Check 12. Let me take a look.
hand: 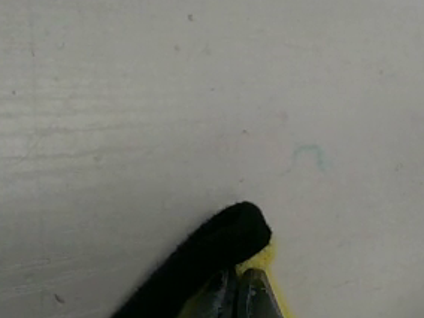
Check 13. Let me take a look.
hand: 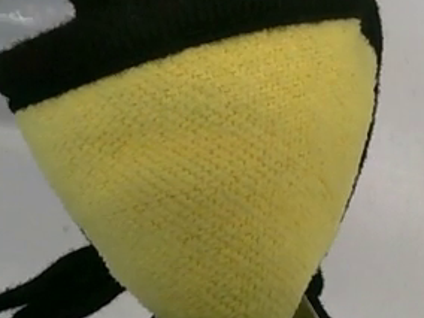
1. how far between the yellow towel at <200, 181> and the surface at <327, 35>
30 millimeters
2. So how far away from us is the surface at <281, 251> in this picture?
98 millimeters
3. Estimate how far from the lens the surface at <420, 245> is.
342 millimeters
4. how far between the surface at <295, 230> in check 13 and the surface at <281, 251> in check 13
4 millimeters
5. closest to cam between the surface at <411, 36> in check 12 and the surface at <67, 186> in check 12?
the surface at <67, 186> in check 12
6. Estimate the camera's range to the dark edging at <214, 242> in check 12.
150 millimeters
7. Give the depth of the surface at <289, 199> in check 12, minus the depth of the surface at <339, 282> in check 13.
-165 millimeters
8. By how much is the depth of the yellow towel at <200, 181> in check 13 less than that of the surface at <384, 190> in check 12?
107 millimeters
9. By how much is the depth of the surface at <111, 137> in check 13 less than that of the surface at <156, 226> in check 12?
55 millimeters
